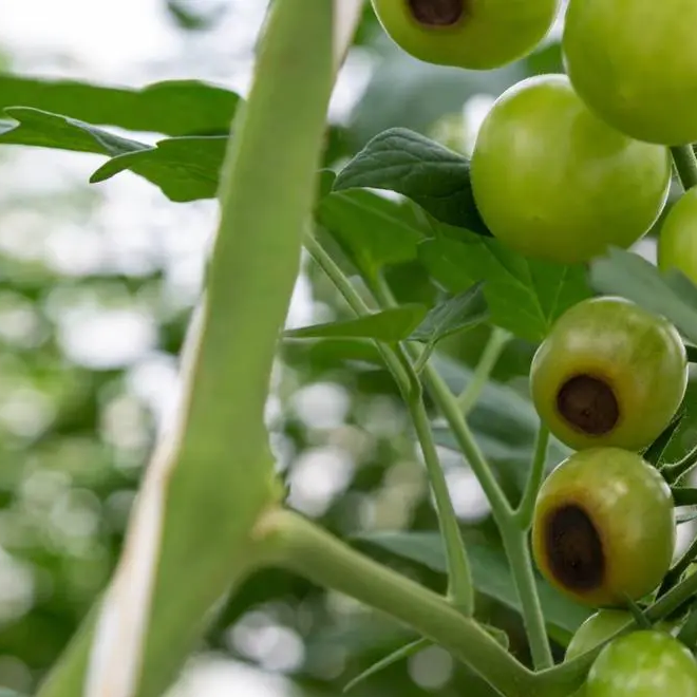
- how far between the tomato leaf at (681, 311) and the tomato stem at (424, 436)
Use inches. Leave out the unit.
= 5.1
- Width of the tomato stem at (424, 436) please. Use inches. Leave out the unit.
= 0.2
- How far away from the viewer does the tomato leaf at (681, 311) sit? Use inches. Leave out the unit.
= 14.4
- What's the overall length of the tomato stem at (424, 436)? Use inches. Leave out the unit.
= 3.9
